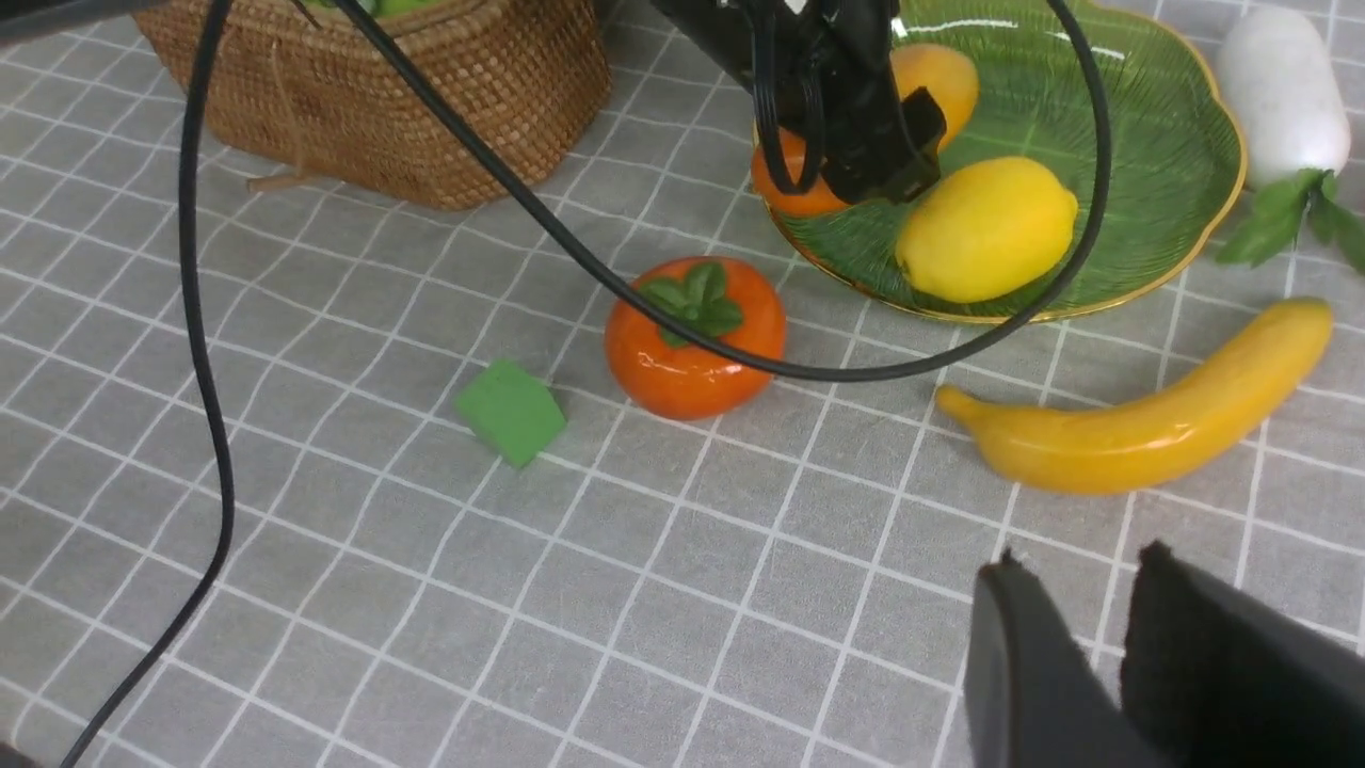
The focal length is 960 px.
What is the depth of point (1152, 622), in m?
0.10
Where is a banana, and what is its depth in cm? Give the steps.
Position in the image: (1152, 416)
Endpoints: (980, 452), (1313, 370)
Size in the image = √((1313 − 980)² + (452 − 370)²) = 343 px
Actual size ≈ 15.3 cm
Depth = focal length × actual size ÷ size in the image = 960 × 15.3 ÷ 343 = 42.8 cm
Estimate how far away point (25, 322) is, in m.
0.58
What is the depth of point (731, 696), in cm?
41.1
